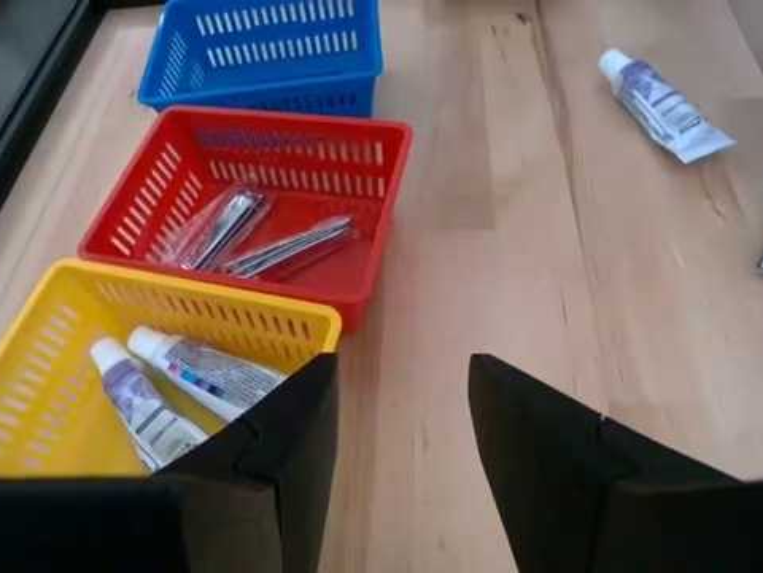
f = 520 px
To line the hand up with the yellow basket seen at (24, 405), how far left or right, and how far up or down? left: 0.170 m / down: 0.078 m
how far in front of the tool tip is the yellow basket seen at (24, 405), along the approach 0.113 m
